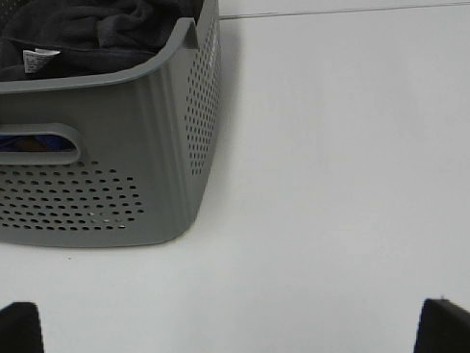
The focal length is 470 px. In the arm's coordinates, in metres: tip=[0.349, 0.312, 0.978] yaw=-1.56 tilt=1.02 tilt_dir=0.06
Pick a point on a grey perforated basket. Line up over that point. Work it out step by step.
Grey perforated basket: at (97, 183)
Spot straight below the gripper: below the picture
Offset right in the picture ~ -0.108 m
Offset up in the picture ~ 0.188 m
Picture right, in the arm's axes = (cos(yaw), sin(yaw)) = (cos(-1.56), sin(-1.56)) = (0.011, -1.000)
Picture up, in the arm's axes = (-sin(yaw), cos(yaw)) = (1.000, 0.011)
Move = offset right * picture right + offset up * picture up = -0.108 * (0.011, -1.000) + 0.188 * (1.000, 0.011) = (0.187, 0.110) m
Target = tip + move = (0.349, 0.312) + (0.187, 0.110) = (0.536, 0.422) m
Length of the move = sqrt(0.187**2 + 0.110**2) = 0.217 m
Lined up before moving (within 0.02 m)? 0.217 >= 0.02, so no
